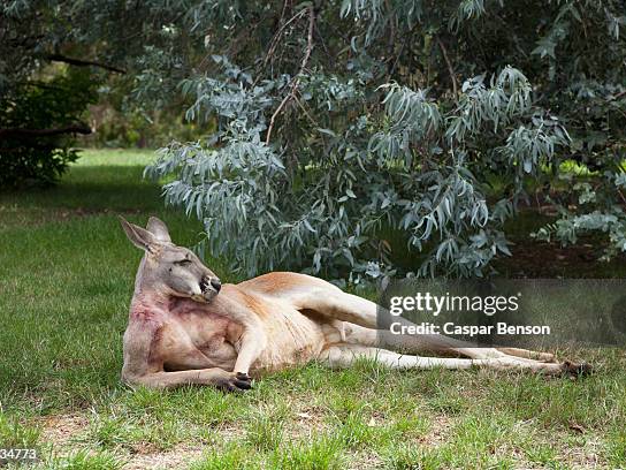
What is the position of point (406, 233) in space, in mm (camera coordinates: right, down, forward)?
(879, -16, 9461)

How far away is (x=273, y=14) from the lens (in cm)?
853

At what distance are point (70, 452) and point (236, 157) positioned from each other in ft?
10.6

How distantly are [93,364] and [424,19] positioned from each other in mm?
3712

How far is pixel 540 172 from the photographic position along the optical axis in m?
7.84

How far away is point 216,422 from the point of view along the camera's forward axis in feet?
15.6

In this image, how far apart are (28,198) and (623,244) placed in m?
9.81

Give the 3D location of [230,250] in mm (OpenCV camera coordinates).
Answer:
(-639, 121, 7832)

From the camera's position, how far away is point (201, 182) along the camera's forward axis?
716cm

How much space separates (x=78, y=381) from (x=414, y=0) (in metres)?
3.52

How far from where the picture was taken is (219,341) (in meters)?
5.24

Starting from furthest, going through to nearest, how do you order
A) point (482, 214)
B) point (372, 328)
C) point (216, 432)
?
point (482, 214) → point (372, 328) → point (216, 432)

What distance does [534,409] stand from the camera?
4.90 m

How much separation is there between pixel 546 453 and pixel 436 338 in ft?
5.47

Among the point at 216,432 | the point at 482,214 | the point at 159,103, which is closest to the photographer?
the point at 216,432

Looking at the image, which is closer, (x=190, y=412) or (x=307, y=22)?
(x=190, y=412)

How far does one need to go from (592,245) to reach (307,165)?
3515mm

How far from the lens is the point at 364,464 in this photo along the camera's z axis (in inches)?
167

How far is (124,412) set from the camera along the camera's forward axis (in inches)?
190

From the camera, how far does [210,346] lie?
5.23 metres

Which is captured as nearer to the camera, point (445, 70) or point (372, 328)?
point (372, 328)

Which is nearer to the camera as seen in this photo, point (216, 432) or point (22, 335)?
point (216, 432)

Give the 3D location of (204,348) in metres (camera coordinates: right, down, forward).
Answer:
(-0.56, 0.59, 5.22)
